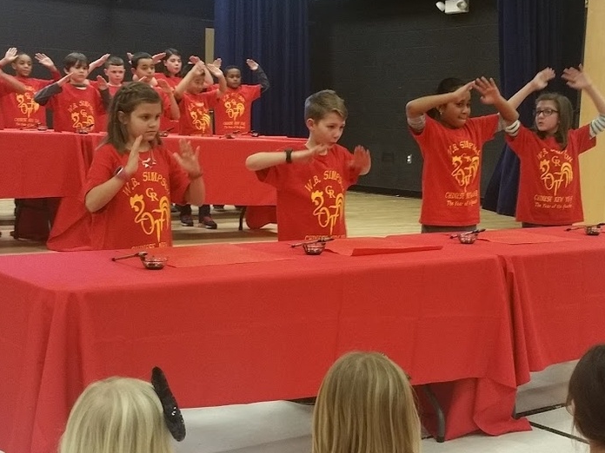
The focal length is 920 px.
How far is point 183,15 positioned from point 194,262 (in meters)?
9.12

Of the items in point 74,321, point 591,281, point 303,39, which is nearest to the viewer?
point 74,321

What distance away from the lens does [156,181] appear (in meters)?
3.52

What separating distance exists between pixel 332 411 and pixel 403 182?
10.0 metres

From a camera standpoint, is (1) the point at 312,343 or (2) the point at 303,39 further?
(2) the point at 303,39

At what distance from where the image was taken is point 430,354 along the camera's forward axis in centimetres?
306

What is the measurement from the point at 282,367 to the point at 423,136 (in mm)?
1935

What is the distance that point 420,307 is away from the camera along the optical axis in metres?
3.02

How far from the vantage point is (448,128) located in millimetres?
4350

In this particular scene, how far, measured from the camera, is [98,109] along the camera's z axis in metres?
7.38

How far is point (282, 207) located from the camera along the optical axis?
148 inches

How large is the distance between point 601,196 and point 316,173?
11.8ft

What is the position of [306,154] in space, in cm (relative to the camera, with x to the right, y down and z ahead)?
(2, -26, 341)

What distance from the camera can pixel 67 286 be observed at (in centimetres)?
239

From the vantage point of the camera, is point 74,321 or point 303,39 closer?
point 74,321

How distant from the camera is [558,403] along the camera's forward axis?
3.77 metres

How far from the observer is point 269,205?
268 inches

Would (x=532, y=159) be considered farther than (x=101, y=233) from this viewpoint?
Yes

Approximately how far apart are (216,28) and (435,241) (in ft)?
25.3

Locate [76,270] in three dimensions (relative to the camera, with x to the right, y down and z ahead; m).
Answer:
(-0.64, 0.13, 2.67)

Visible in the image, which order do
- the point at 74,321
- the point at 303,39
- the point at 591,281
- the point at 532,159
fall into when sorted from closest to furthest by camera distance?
the point at 74,321 < the point at 591,281 < the point at 532,159 < the point at 303,39

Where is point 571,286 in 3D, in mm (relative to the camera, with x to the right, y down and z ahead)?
(1013, 227, 3391)

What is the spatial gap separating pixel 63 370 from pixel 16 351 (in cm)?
25
